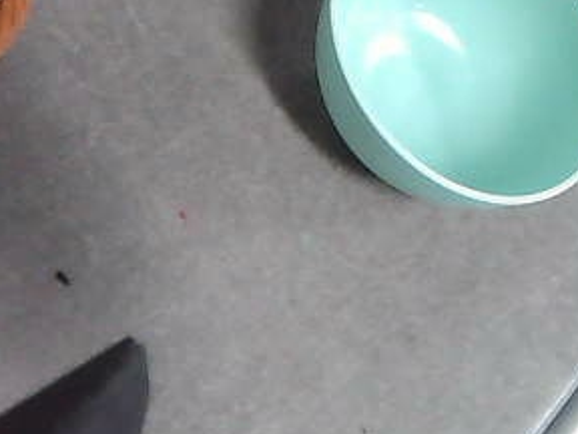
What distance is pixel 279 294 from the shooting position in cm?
32.6

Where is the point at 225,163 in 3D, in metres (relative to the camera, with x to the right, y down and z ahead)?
(-0.022, -0.019, 0.331)

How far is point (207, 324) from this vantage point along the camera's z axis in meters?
0.314

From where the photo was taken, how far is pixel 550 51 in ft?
1.179

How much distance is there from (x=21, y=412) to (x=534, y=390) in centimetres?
28.1

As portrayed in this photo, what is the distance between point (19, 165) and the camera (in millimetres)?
306

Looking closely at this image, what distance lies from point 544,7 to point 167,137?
15.8 centimetres

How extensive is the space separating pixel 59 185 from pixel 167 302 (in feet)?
0.168

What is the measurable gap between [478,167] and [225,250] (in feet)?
0.347

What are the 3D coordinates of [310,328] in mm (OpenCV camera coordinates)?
(8, 39, 327)

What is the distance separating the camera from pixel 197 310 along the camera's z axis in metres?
0.315

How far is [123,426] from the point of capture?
4.73 inches

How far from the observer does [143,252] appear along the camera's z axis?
0.313 m

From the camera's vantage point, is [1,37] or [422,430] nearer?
[1,37]

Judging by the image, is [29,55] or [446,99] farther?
[446,99]

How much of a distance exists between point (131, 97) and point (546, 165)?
0.507ft

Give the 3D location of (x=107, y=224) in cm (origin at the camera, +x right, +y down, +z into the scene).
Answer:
(-5.8, 0.2, 31.1)

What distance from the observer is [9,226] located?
30.0cm

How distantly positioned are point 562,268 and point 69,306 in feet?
0.646

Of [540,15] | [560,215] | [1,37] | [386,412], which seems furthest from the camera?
[560,215]

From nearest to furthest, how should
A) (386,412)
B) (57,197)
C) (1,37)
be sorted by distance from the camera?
(1,37), (57,197), (386,412)

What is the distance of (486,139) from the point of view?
36.3 centimetres

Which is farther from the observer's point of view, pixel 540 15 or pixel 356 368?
pixel 540 15
